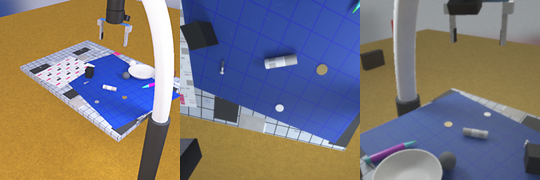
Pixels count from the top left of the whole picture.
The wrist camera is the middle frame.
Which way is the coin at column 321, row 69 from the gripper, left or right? right
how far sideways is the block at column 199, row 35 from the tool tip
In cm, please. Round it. 15 left
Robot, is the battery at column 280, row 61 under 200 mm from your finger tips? no
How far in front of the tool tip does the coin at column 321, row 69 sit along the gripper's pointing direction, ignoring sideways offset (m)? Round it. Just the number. 0.26
